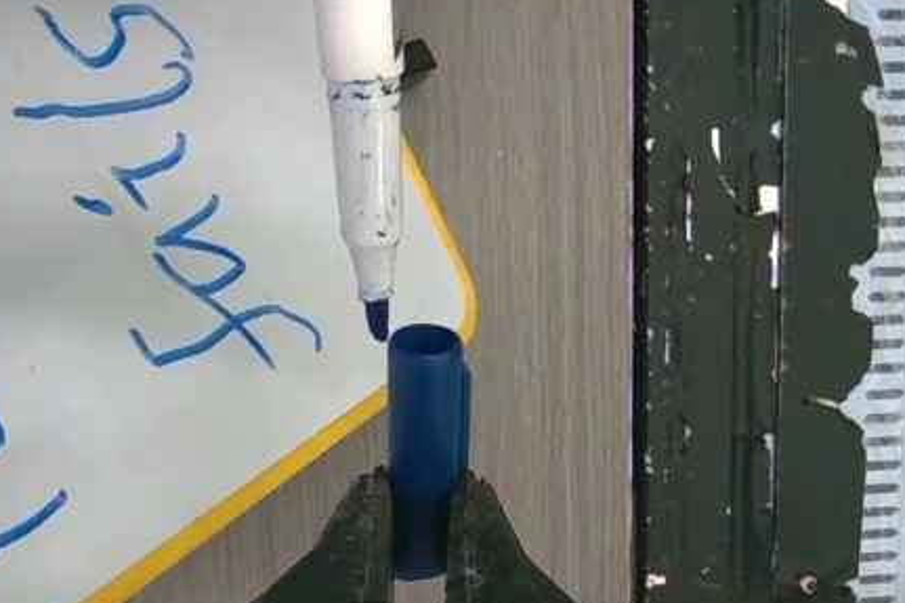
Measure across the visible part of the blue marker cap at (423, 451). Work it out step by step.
Real size ≈ 1.2 cm
Edge pixels: (389, 451), (467, 451)
Size in pixels = 467 - 389 = 78 px
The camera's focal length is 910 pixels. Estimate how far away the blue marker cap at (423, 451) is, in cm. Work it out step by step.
Depth = focal length × real size / size in pixels = 910 × 1.2 / 78 = 14.0 cm
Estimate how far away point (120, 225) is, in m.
0.254
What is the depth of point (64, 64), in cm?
25.4
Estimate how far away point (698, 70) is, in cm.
38.8
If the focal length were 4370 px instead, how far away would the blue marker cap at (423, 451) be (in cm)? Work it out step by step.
Depth = focal length × real size / size in pixels = 4370 × 1.2 / 78 = 67.2 cm
